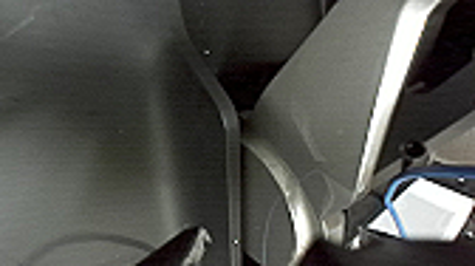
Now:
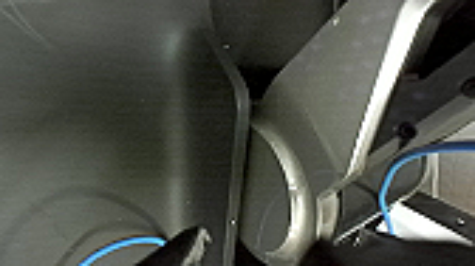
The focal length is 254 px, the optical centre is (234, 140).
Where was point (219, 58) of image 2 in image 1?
[198, 75]
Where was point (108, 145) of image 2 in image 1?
[91, 182]
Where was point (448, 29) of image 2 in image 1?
[451, 23]
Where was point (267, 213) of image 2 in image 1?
[268, 229]
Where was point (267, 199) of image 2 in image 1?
[266, 215]
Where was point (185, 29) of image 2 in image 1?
[156, 43]
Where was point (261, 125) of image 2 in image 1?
[251, 141]
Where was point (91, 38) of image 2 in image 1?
[50, 72]
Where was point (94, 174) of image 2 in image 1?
[81, 213]
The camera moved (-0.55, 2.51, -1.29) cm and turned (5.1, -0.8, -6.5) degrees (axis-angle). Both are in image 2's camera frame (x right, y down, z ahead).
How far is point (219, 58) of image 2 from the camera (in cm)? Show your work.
In image 1: (198, 75)
Lens distortion: small
Without the rotation = (198, 75) rotated by (-5.1, 0.8, 6.5) degrees = (208, 95)
Disparity in y = 95 - 58 = 37 px
Pixels from centre = 95 - 140 = -45 px
Depth = (focal length · move down - pixels from centre · move ahead) / disparity = (254 · 2.51 - (-45) · (-1.29)) / 37 = (637.54 - 58.05) / 37 = 579.49 / 37 = 15.7 cm
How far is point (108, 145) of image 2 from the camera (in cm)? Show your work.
In image 1: (91, 182)
Lens distortion: small
Without the rotation = (91, 182) rotated by (-5.1, 0.8, 6.5) degrees = (88, 189)
Disparity in y = 189 - 145 = 44 px
Pixels from centre = 189 - 140 = 49 px
Depth = (focal length · move down - pixels from centre · move ahead) / disparity = (254 · 2.51 - 49 · (-1.29)) / 44 = (637.54 - (-63.21)) / 44 = 700.75 / 44 = 15.9 cm
